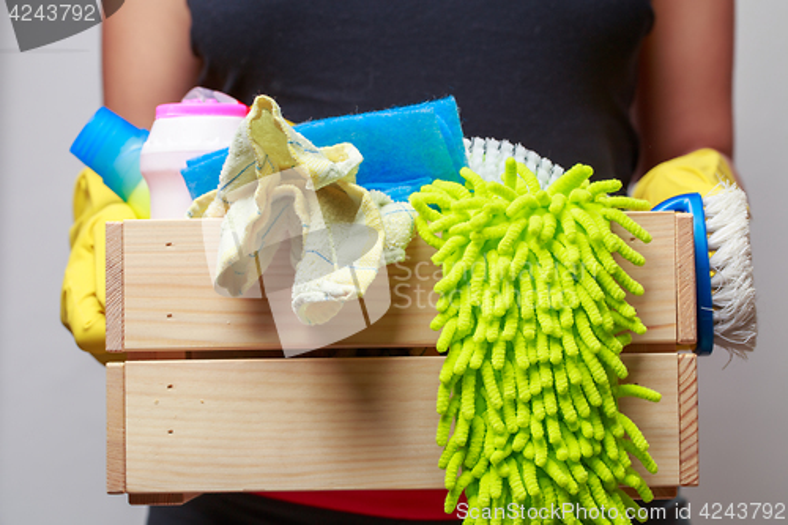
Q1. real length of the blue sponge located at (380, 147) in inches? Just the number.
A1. 7.1

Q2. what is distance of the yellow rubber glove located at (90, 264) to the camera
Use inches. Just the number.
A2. 25.0

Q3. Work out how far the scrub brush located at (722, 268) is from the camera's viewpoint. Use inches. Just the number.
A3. 19.2

